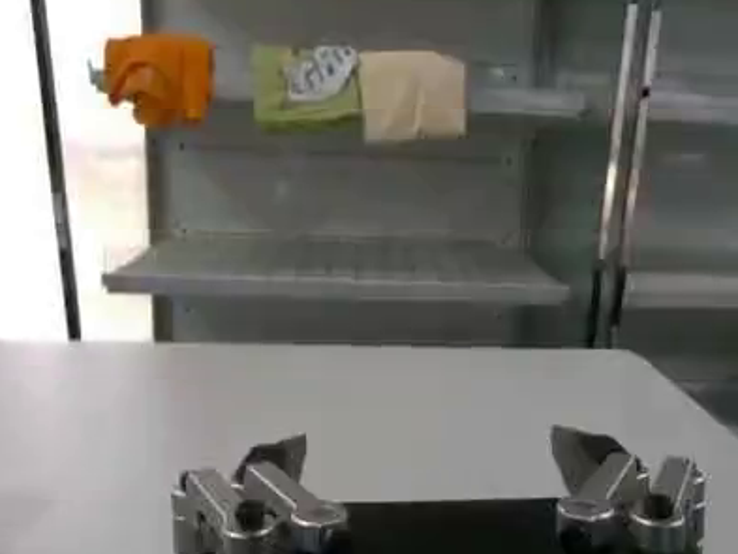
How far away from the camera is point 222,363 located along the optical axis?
0.633 m

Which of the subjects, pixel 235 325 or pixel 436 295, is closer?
pixel 436 295

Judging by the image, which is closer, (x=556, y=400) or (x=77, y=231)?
(x=556, y=400)

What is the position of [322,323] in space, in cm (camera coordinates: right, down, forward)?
(-11.6, 12.1, 159.5)

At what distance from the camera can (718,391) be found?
5.150 feet

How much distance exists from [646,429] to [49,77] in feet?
3.352

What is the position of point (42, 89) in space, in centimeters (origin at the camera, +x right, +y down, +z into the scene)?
(-51.7, -29.6, 104.7)

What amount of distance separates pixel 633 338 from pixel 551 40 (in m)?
0.777

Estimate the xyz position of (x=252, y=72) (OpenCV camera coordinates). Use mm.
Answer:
(-208, -369, 1170)

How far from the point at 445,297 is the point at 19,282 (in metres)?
1.320

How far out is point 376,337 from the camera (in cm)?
160.0

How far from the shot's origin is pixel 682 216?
1.545 meters

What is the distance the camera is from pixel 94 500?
40.2 cm

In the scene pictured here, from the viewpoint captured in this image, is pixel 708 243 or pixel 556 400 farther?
pixel 708 243

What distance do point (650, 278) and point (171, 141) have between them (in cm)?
114.1

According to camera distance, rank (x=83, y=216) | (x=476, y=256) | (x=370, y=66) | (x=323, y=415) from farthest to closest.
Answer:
(x=83, y=216) → (x=476, y=256) → (x=370, y=66) → (x=323, y=415)

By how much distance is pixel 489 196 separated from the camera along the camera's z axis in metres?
1.551

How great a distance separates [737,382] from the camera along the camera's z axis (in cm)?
160.1

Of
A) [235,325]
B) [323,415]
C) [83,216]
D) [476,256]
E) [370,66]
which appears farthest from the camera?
[83,216]

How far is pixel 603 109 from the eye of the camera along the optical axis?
1092 mm

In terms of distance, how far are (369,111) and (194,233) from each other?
0.647 m

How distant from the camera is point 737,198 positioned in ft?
5.028

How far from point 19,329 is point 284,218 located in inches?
36.33
